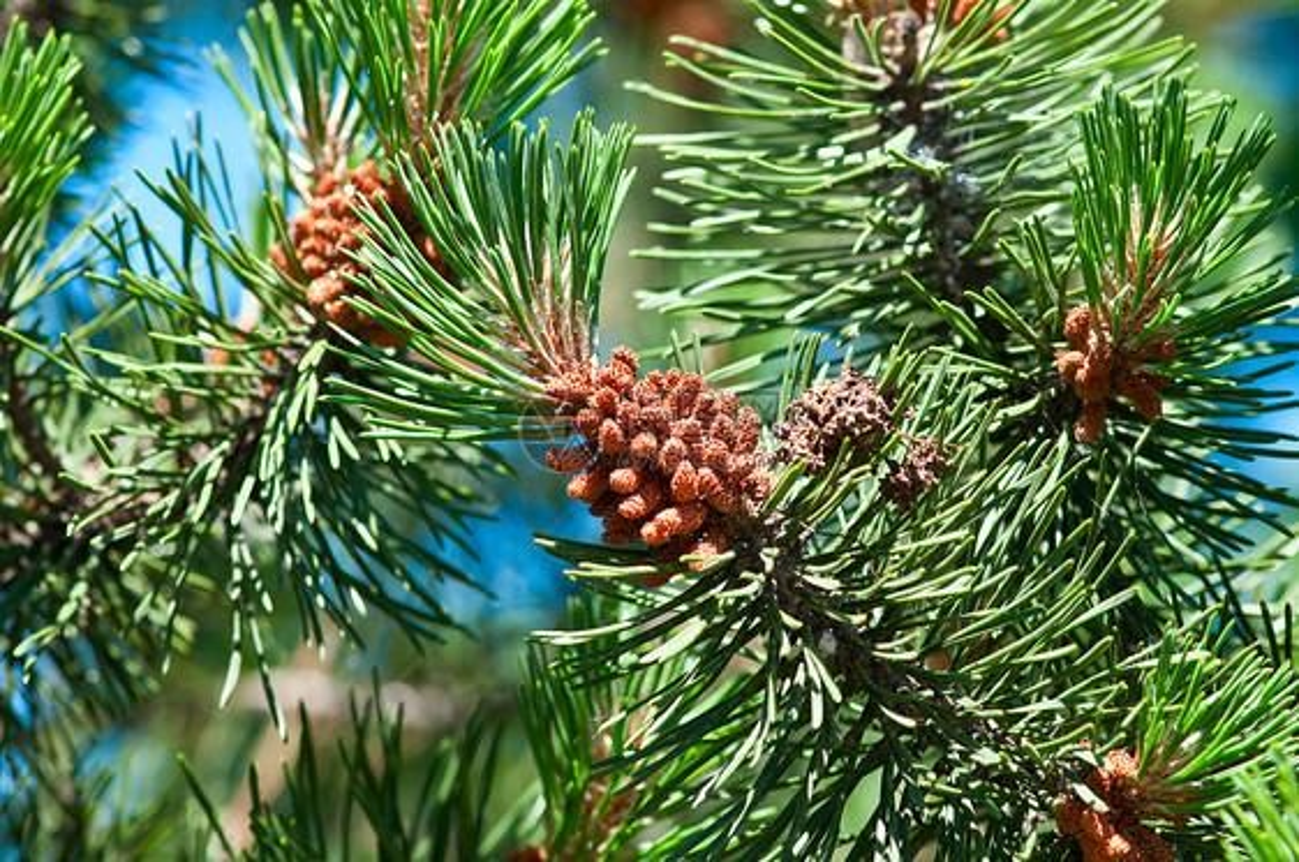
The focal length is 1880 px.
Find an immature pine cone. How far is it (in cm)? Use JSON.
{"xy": [659, 458], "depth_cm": 29.5}
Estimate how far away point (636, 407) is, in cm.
29.8
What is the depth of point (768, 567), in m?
0.297
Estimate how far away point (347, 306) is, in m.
0.345
